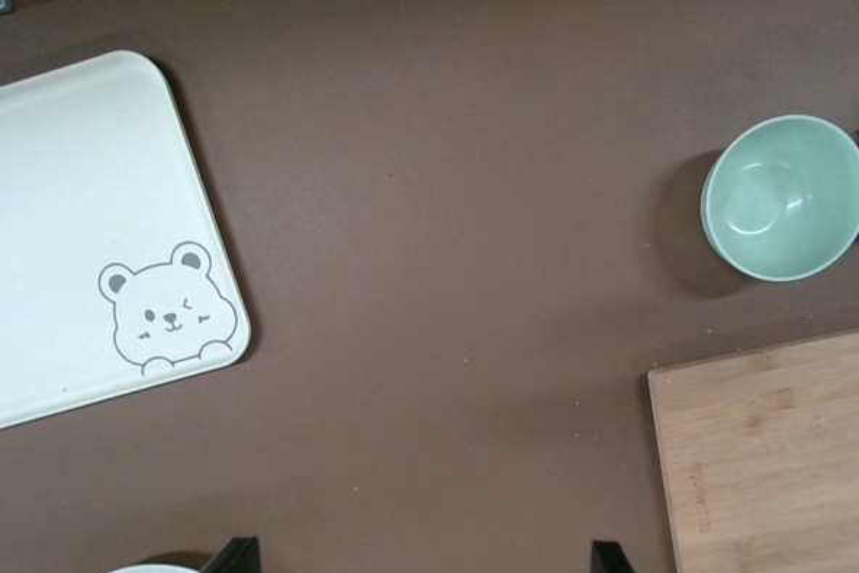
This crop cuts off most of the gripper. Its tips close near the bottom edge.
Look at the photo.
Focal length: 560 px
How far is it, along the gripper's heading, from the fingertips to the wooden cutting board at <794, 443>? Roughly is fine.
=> Looks like 31 cm.
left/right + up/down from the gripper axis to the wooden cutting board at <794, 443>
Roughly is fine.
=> Move the gripper 30 cm to the right and 6 cm down.
